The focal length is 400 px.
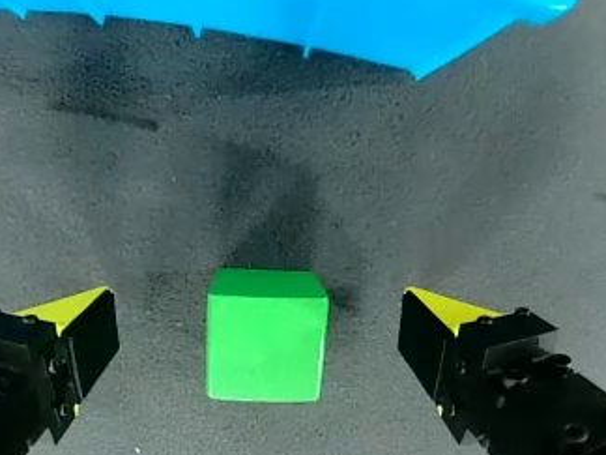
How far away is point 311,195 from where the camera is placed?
0.115 meters

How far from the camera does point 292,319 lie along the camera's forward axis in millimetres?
90

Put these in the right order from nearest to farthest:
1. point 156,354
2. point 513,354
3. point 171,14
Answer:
point 513,354 → point 171,14 → point 156,354

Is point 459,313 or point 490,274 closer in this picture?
point 459,313

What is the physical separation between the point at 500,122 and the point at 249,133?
84 mm

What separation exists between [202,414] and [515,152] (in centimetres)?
13.7

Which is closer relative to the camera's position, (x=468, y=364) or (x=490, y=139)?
(x=468, y=364)

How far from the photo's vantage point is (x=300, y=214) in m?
0.116

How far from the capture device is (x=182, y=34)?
0.346 feet

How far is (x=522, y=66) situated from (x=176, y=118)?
121 mm

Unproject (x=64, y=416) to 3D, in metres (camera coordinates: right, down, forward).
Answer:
(-0.050, 0.044, 0.068)

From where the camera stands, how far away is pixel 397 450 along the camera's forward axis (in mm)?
129

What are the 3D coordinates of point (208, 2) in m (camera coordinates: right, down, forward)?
(-0.023, -0.055, 0.085)

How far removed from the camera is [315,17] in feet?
0.282

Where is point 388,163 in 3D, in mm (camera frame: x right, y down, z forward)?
(26, -19, 117)

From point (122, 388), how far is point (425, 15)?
0.138 metres

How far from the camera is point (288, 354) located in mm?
91

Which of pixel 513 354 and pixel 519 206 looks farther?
pixel 519 206

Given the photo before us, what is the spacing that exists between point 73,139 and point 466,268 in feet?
0.434

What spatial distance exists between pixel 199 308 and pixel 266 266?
24mm

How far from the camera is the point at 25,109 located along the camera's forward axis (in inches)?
4.00

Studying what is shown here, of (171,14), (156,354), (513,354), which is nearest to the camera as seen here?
(513,354)

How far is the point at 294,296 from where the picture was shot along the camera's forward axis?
0.301 ft
